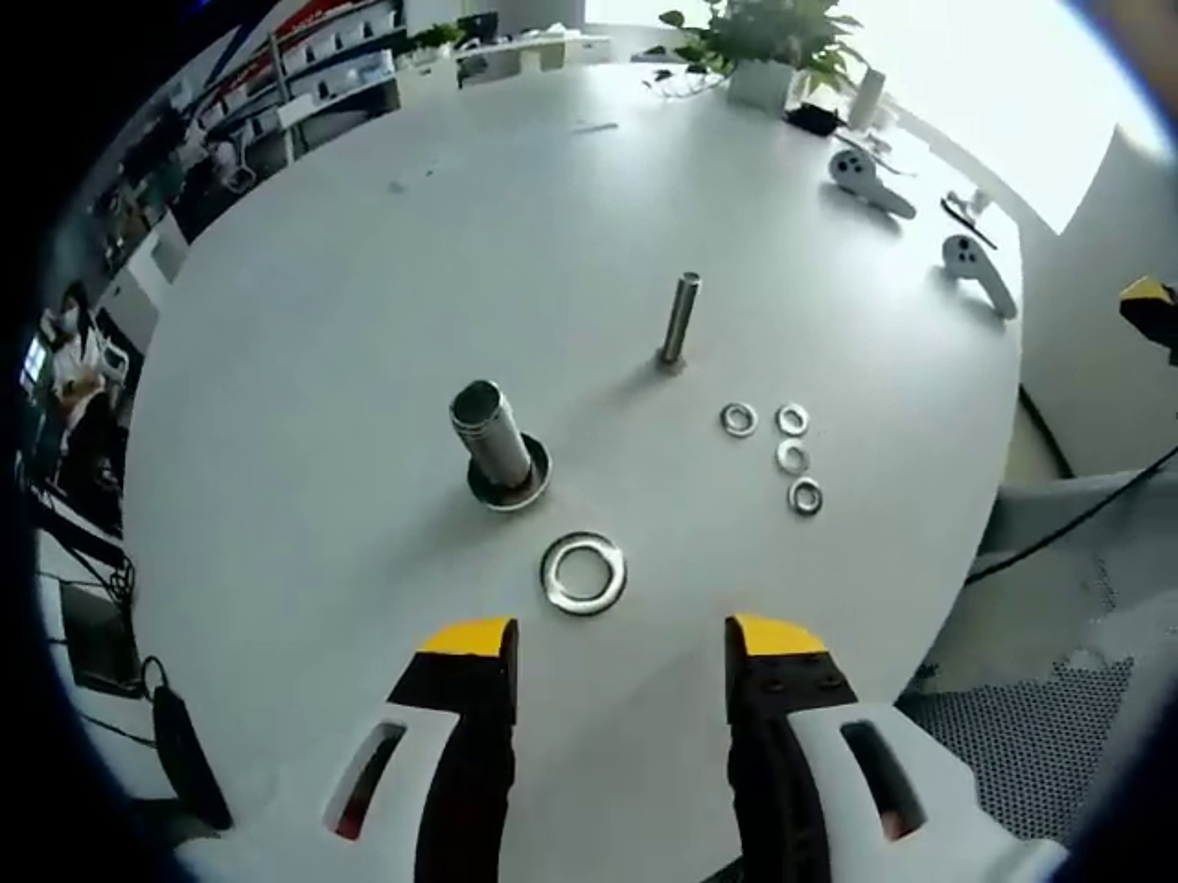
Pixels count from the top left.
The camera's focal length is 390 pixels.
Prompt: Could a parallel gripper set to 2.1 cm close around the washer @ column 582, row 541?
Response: No.

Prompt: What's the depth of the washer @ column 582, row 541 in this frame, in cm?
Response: About 16.2 cm.

